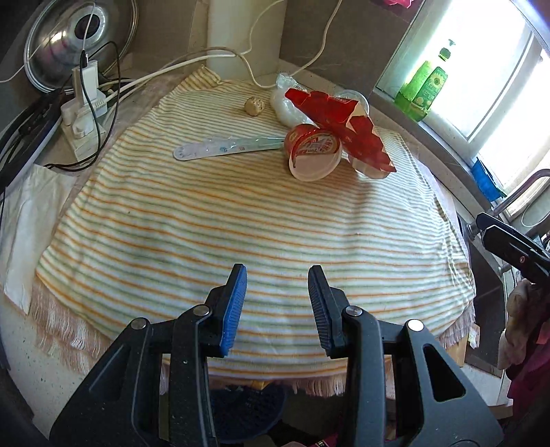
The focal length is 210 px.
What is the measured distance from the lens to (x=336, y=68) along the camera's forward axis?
45.9cm

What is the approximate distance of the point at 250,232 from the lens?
202mm

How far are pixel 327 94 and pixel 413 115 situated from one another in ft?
1.48

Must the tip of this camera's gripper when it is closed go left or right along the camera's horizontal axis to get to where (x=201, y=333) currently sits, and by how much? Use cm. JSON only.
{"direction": "left", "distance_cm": 2.7}

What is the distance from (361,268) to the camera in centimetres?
20.5

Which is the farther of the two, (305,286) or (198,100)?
(198,100)

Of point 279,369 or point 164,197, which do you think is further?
point 164,197

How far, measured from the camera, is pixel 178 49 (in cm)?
31.0

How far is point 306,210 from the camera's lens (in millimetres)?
239

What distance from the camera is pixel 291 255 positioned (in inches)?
7.94

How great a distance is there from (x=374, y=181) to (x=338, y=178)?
0.07 m

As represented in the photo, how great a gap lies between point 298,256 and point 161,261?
12.7 centimetres

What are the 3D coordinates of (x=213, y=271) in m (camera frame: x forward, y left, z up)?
(0.170, 0.053, -0.045)

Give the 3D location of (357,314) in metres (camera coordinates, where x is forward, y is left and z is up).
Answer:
(0.074, -0.032, -0.038)

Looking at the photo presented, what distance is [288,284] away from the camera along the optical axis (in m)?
0.18

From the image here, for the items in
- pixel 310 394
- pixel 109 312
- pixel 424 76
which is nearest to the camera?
pixel 109 312

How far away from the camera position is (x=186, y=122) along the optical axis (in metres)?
0.27

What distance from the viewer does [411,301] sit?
19.4 cm

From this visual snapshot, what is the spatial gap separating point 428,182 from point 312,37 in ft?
1.58

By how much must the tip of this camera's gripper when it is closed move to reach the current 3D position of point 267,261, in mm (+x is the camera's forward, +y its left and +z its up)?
(60, 7, -5)

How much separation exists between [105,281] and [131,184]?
10.8 cm

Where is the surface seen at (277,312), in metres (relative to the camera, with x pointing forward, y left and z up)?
(0.167, -0.002, -0.080)

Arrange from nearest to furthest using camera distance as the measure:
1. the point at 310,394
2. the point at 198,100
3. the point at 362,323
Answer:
the point at 362,323 < the point at 310,394 < the point at 198,100

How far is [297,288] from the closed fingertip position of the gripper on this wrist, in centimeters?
6.3

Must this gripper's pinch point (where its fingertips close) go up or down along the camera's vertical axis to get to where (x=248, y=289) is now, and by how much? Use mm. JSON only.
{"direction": "down", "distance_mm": 25}

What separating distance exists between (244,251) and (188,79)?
1.123ft

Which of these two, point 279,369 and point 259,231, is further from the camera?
point 259,231
